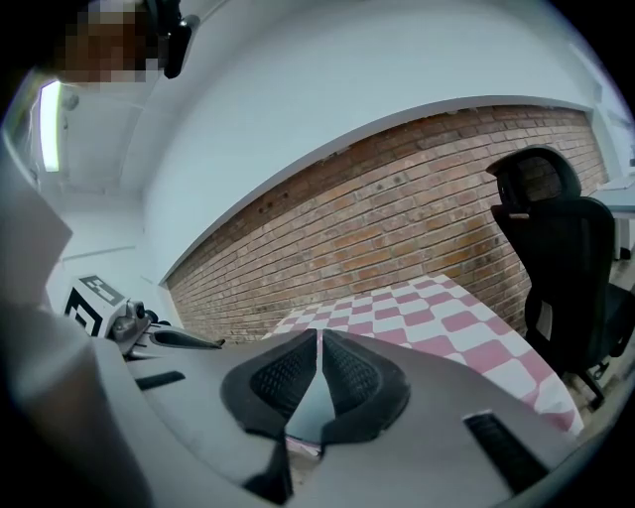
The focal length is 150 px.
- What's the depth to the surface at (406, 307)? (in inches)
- About 17.5 inches
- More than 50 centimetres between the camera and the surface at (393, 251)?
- Yes
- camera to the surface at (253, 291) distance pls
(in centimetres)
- About 96.5 centimetres
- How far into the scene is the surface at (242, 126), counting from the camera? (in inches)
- About 26.1 inches
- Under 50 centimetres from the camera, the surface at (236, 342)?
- No
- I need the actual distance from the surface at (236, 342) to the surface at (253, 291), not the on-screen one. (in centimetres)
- About 67.5 centimetres
